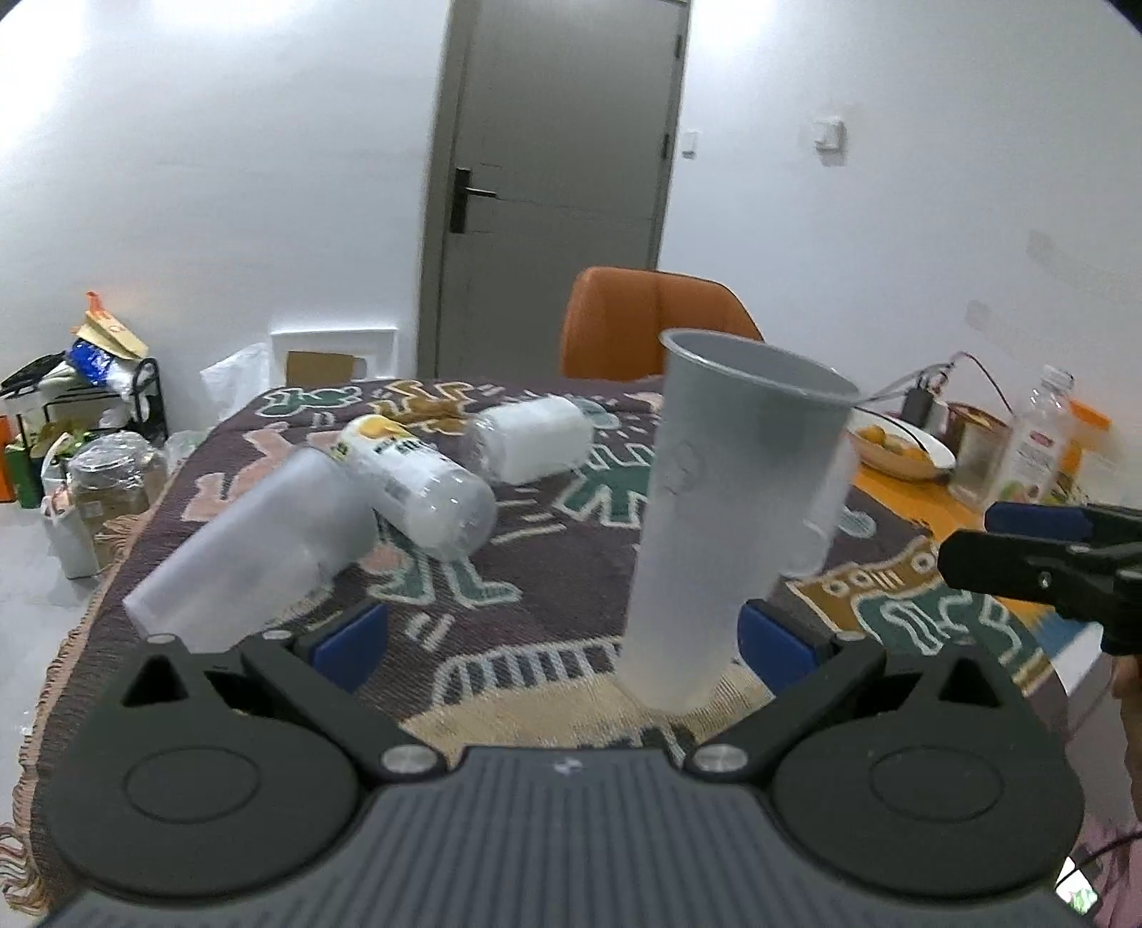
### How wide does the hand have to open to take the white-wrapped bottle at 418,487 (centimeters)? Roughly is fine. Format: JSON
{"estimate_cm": 6}

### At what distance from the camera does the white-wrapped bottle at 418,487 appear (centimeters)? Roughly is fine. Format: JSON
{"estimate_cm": 33}

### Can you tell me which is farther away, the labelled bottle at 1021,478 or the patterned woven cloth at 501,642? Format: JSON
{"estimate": "labelled bottle"}

